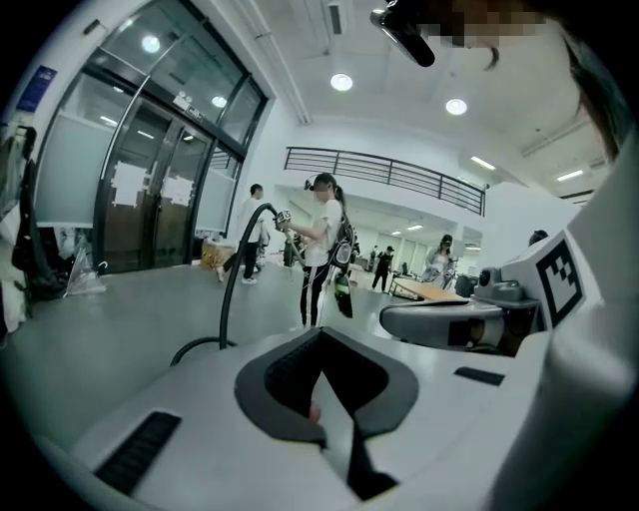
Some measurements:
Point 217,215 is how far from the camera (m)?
2.862m
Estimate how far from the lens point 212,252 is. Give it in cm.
252.4cm
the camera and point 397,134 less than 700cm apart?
yes
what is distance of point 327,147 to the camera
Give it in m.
4.054m
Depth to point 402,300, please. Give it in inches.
136.8in
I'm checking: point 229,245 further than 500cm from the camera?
no
